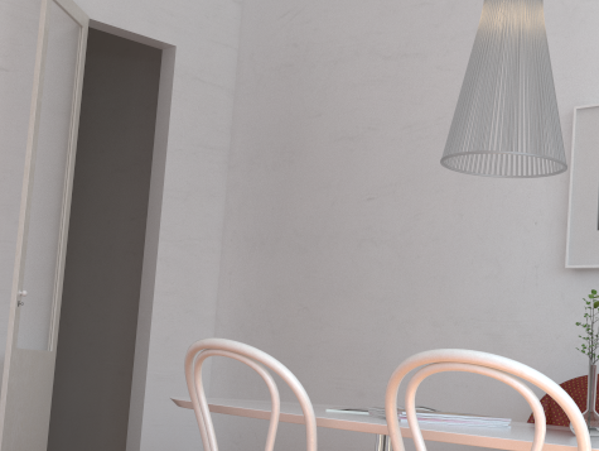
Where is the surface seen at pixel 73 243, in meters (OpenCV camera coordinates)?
(-1.17, 0.09, 5.83)

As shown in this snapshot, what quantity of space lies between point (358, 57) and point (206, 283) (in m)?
1.19

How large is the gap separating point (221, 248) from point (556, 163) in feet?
8.16

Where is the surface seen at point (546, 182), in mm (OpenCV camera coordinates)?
(819, -142, 3686)

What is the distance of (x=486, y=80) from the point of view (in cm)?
253

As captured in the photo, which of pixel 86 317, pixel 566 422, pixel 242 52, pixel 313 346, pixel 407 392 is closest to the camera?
pixel 407 392

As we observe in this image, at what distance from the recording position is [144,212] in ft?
17.7

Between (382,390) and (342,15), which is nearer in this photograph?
(382,390)

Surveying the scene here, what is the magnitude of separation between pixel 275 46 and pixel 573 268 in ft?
6.16

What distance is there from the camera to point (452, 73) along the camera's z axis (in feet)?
13.4

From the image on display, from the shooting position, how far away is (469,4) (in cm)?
406

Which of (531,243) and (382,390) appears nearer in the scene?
(531,243)

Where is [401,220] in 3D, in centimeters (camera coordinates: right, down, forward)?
(38, -2, 415)

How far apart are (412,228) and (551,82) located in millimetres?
1584

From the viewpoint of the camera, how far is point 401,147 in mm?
4202

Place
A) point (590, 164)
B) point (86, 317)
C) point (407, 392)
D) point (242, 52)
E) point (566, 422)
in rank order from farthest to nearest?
point (86, 317) > point (242, 52) > point (590, 164) > point (566, 422) > point (407, 392)

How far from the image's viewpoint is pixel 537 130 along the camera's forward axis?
8.12ft

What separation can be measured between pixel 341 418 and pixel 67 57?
2450 millimetres

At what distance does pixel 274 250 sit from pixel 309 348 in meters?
0.47

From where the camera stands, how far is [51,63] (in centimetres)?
414

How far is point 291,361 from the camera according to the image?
14.7ft

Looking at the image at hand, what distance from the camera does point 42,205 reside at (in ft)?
13.5
